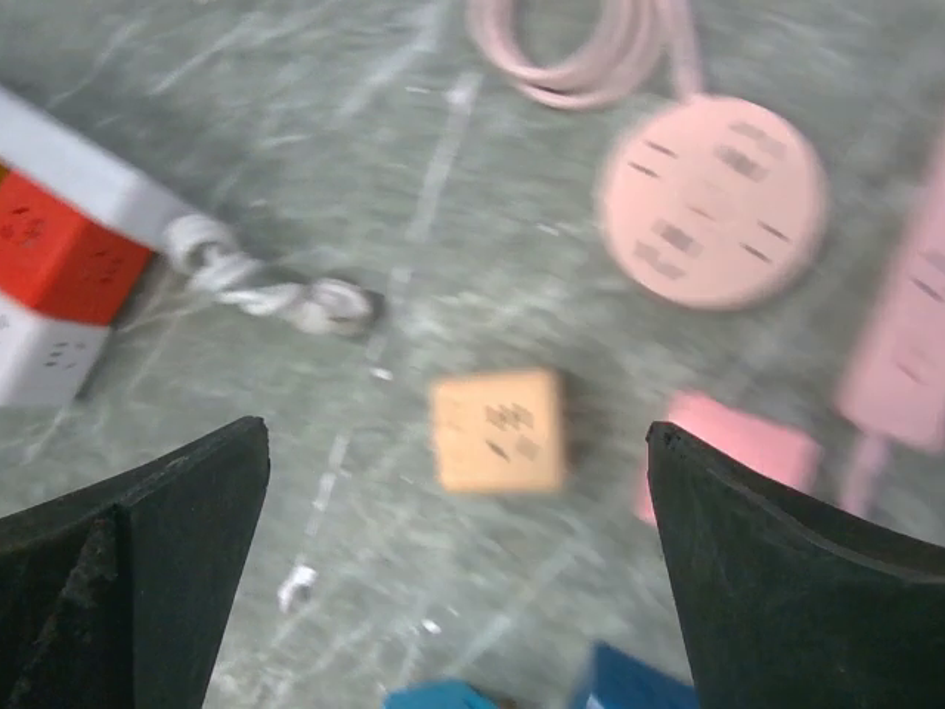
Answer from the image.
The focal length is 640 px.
[request] If the robot grabbed at the view's centre and missed the round pink socket, which way should the next attempt move, left or right?
[reply] Right.
[request] Of the round pink socket or the red plug cube @ (47, 257), which one would someone be wrong to call the one on the left in this photo?
[reply] The round pink socket.
[request] Which side of the gripper, from the camera's view, would a correct description put the red plug cube @ (47, 257) on, left or right?
[reply] Left.
